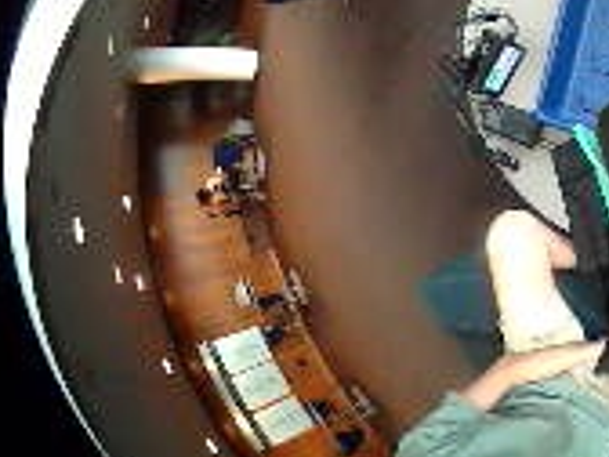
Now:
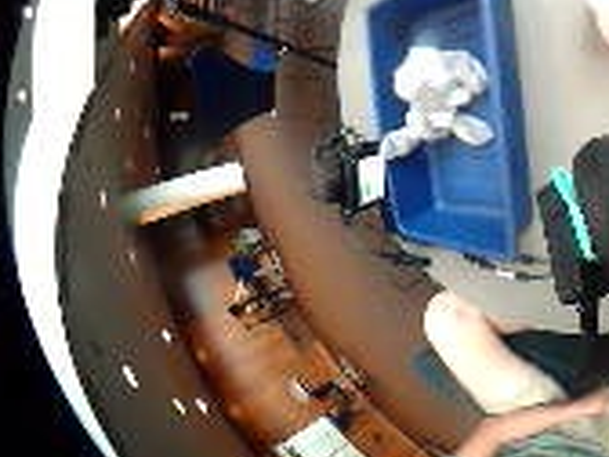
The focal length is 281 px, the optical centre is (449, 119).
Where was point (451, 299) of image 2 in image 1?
[526, 216]
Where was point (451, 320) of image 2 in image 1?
[518, 240]
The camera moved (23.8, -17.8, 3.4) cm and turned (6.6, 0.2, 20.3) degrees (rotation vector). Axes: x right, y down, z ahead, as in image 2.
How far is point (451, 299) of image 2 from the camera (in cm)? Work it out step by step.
Same point in image 1: (526, 216)
Lens distortion: too large to triangulate
Depth ≈ 53.3 cm
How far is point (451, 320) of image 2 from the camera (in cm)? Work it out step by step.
Same point in image 1: (518, 240)
Lens distortion: too large to triangulate
Depth ≈ 49.7 cm
